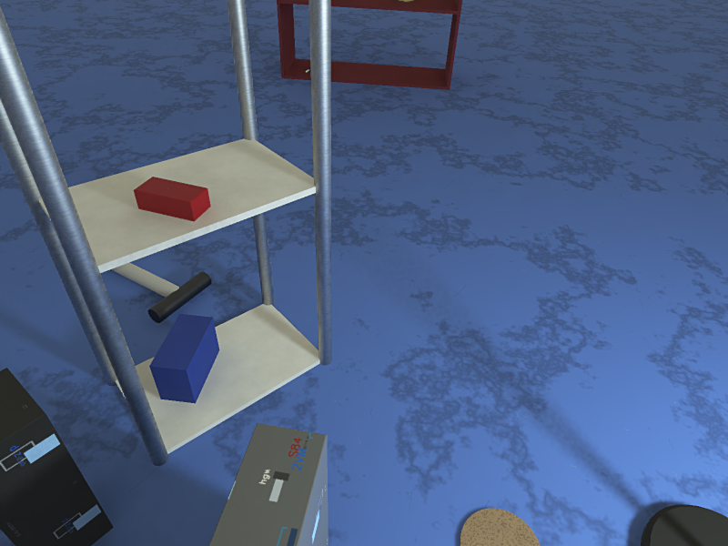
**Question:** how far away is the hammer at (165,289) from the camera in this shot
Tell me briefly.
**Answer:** Roughly 81.0 centimeters.

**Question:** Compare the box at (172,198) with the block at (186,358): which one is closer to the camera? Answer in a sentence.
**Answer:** The box is closer to the camera.

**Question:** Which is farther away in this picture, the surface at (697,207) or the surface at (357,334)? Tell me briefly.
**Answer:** Probably the surface at (697,207).

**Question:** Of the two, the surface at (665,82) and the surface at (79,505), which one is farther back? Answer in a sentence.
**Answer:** I think the surface at (665,82).

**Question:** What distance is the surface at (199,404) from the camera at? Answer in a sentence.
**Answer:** It's roughly 65.9 centimeters from the lens.

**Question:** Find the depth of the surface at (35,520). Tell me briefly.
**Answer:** 45.3 centimeters or so.

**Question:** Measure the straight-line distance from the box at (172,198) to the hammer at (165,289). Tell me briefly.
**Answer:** About 37.4 centimeters apart.

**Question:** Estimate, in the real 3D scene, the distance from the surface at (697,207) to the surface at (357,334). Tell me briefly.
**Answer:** Around 87.1 centimeters, point to point.

